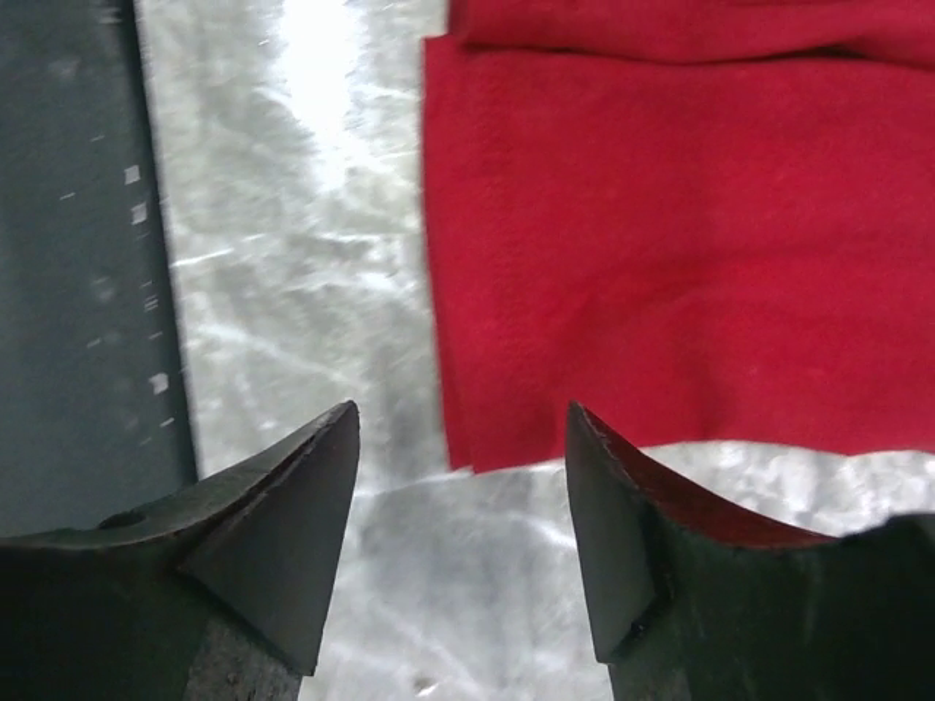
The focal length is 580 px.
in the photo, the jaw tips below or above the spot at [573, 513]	above
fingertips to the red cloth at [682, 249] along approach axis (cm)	5.3
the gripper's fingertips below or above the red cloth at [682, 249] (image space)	below
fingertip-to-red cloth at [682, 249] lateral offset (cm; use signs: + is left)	-6.7
